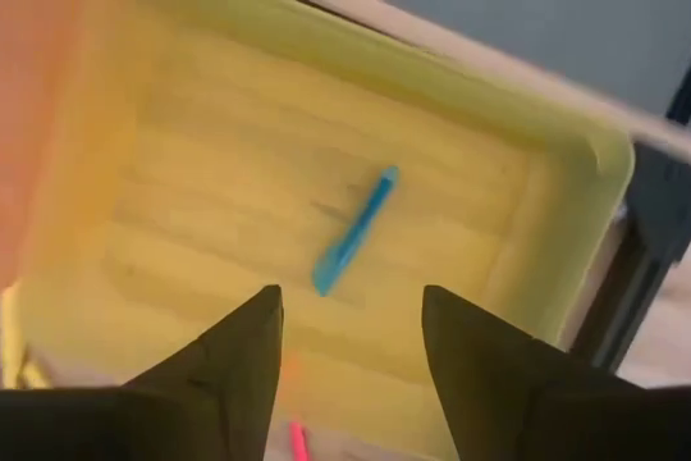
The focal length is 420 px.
Operator: After mirroring the image left-to-right, is the yellow tray at 166,256 on the right or left side?
[A] right
[B] left
Robot: [A] right
Operator: To hold on to the part of the yellow tray at 166,256 with a single half-width crop, which side should I cut away, right or left?
[A] left
[B] right
Robot: [B] right
